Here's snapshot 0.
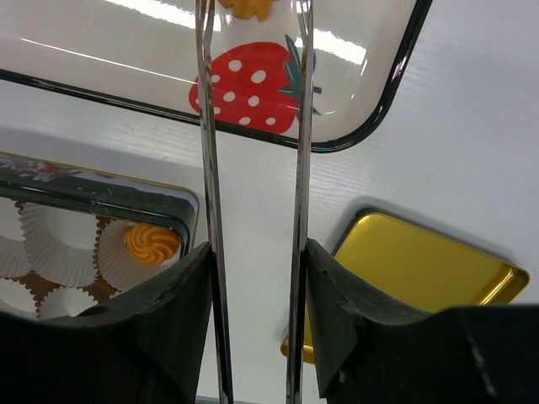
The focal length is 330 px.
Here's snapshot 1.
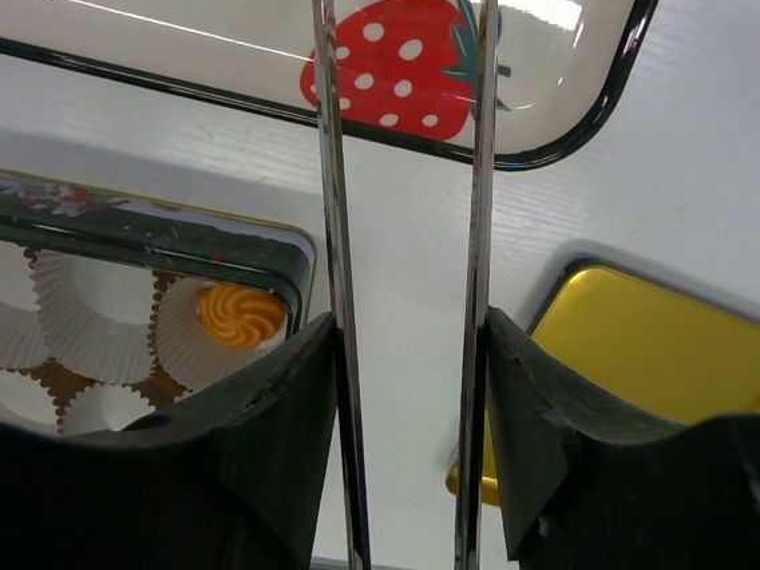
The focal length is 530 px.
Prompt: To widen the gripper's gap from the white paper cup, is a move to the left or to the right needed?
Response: right

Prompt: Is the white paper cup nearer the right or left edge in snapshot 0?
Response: left

